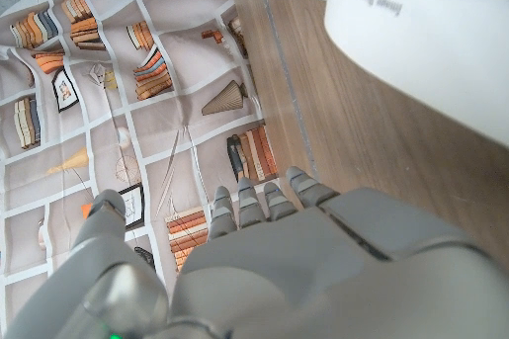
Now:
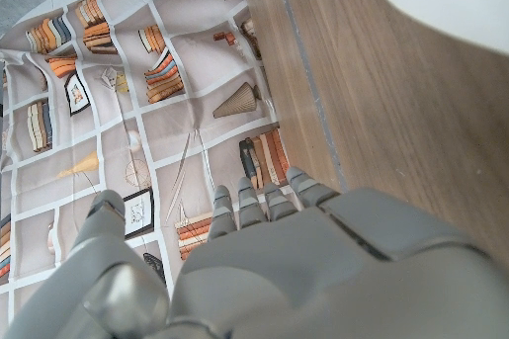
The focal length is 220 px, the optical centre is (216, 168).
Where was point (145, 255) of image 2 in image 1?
[136, 249]
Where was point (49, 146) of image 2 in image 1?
[38, 143]
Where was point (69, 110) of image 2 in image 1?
[57, 106]
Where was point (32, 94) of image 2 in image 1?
[18, 90]
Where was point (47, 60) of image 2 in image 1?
[34, 56]
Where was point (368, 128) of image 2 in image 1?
[333, 129]
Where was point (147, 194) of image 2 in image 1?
[137, 189]
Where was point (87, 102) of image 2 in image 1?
[75, 98]
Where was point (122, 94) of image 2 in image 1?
[110, 91]
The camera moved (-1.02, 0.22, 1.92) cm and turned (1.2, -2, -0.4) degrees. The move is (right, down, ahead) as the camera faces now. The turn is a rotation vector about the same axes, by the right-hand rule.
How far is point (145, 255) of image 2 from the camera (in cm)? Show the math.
Match in image 1: (136, 249)
Lens distortion: small, but non-square pixels can throw off triangulation
Depth ≈ 55.6 cm
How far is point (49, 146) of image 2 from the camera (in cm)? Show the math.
Match in image 1: (38, 143)
Lens distortion: small
Corrected for the turn = (38, 143) rotated by (-1.2, 2, 0.4) degrees = (51, 147)
Parallax in x = 51 - 49 = 2 px, too small to triangulate
Depth ≈ 68.6 cm
